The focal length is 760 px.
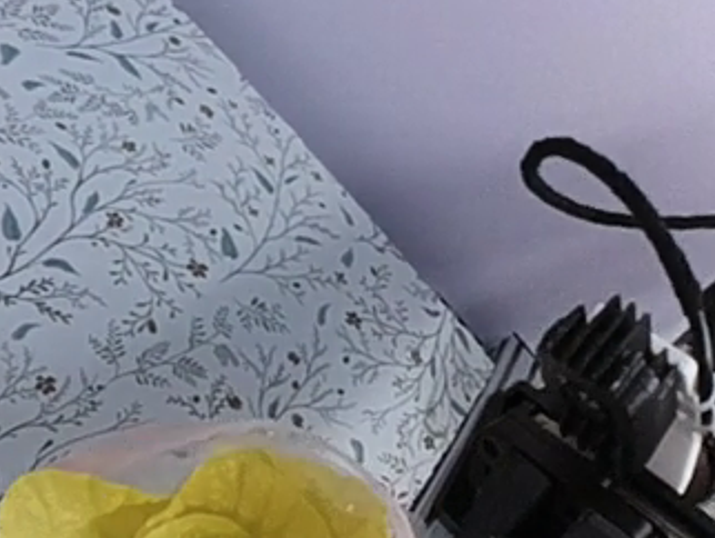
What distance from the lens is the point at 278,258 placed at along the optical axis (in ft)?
2.177

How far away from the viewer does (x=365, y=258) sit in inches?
29.75

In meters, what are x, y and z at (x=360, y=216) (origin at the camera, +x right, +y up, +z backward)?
(0.004, 0.055, -0.799)

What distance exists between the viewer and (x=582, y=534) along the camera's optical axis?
226mm

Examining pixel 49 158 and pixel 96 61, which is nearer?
pixel 49 158

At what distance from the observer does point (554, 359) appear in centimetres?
19.5

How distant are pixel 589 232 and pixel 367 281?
24.6 cm

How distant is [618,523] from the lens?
0.228 meters

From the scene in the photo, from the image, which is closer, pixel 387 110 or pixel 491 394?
pixel 491 394

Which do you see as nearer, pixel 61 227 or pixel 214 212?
pixel 61 227

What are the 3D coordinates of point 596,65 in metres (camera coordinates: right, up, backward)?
(0.242, 0.195, -0.713)

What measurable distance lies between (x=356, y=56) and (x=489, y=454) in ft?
2.026

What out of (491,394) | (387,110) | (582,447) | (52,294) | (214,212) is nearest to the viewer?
(582,447)

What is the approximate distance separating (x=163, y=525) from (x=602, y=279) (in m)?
0.656

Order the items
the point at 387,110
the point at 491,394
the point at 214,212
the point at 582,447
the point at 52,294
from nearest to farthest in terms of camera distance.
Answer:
the point at 582,447 < the point at 52,294 < the point at 214,212 < the point at 491,394 < the point at 387,110

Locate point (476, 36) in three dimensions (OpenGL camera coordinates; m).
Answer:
(0.127, 0.235, -0.751)

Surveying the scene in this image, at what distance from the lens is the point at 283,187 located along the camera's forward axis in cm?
73.2

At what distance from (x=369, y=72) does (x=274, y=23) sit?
0.129 metres

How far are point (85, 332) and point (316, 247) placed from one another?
0.910ft

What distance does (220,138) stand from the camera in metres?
0.711

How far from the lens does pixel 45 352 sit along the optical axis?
446mm

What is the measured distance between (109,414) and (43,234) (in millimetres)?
141

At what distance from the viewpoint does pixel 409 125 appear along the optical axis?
813mm
